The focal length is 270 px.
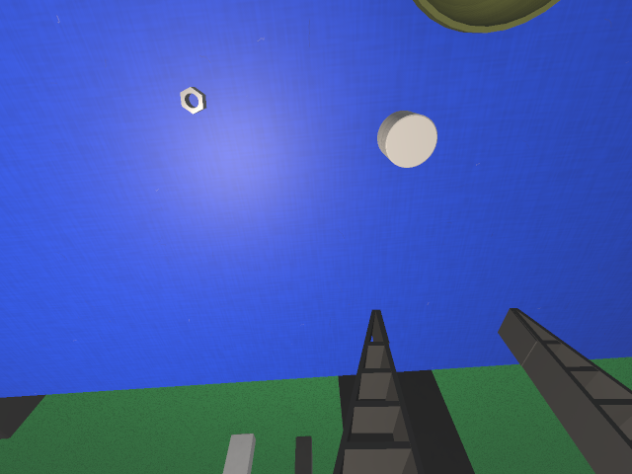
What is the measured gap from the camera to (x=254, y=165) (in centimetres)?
23.8

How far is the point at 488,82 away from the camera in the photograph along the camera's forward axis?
0.21m

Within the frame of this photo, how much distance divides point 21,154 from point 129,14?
15.5 centimetres

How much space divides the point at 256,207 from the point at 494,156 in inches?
8.63

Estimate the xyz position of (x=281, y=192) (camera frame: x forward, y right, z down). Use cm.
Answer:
(25.1, -3.2, -4.2)

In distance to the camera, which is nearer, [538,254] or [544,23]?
[544,23]

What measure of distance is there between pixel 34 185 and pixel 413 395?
169.7cm

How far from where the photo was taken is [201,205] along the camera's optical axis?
25.7cm

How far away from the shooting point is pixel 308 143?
0.23m

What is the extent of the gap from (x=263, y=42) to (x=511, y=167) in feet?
0.76

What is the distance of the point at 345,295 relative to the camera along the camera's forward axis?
1.036 ft

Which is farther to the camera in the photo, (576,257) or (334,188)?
(576,257)

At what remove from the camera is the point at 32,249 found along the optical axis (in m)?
0.28

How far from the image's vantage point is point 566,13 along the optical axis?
0.19m

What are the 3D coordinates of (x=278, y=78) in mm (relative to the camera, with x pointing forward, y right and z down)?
(206, -28, -121)

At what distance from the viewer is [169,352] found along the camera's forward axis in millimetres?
359

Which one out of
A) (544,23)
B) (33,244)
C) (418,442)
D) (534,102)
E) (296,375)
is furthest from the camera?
(418,442)
